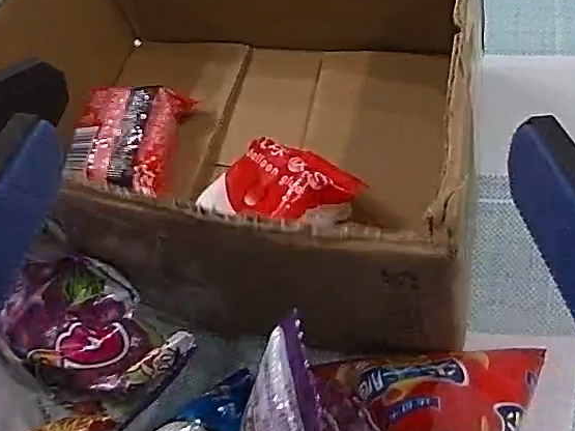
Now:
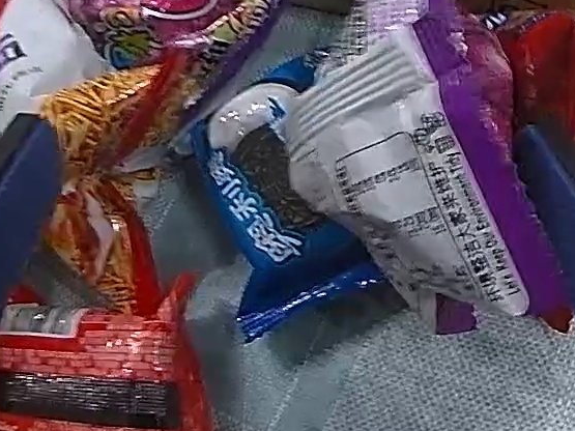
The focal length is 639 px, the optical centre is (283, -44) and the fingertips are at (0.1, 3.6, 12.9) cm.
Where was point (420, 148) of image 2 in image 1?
out of view
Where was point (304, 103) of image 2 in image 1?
out of view
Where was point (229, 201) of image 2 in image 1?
out of view
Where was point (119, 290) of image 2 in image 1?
out of view
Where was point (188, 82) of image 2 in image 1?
[112, 419]
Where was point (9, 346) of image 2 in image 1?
out of view
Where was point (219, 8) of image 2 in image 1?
[131, 355]
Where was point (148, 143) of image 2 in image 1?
out of view
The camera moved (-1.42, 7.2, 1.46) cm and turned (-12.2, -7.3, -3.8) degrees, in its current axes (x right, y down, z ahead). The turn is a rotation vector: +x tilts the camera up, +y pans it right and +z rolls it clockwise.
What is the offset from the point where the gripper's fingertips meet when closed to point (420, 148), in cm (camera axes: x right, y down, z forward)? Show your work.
Match in image 1: out of view, so can't triangulate
Estimated depth ≈ 9.7 cm
Right of the camera ≈ 2.2 cm
Down from the camera ≈ 3.1 cm
From the fingertips = (right, down, depth) − fingertips = (2.2, 3.1, 9.7) − (0.1, 3.6, 12.9) = (2.1, -0.5, -3.2) cm
If I closed now, would that point be between the fingertips? maybe
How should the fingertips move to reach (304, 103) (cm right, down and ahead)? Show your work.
Match in image 1: out of view, so can't triangulate
Estimated depth ≈ 12.1 cm
Right of the camera = (x − centre x) × depth ÷ focal length = (304 − 283) × 12.1 ÷ 639 = 0.4 cm
Down from the camera = (y − centre y) × depth ÷ focal length = (103 − (-44)) × 12.1 ÷ 639 = 2.8 cm
From the fingertips = (right, down, depth) − fingertips = (0.4, 2.8, 12.1) − (0.1, 3.6, 12.9) = (0.3, -0.8, -0.8) cm
If I closed now, would that point be between the fingertips? maybe
